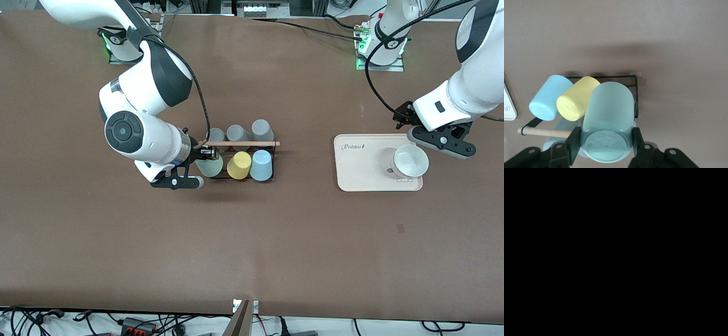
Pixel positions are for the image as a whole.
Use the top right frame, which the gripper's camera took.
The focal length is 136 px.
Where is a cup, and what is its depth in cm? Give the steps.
Pixel: (607, 115)
Edge pixels: (583, 120), (633, 123)
Span in pixels = √((633 - 583)² + (123 - 120)²) = 50 px
True span ≈ 5.5 cm
Depth = focal length × true span / span in pixels = 136 × 5.5 / 50 = 15.0 cm
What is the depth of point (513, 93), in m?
0.477
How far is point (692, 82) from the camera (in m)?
0.347
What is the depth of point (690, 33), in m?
0.308
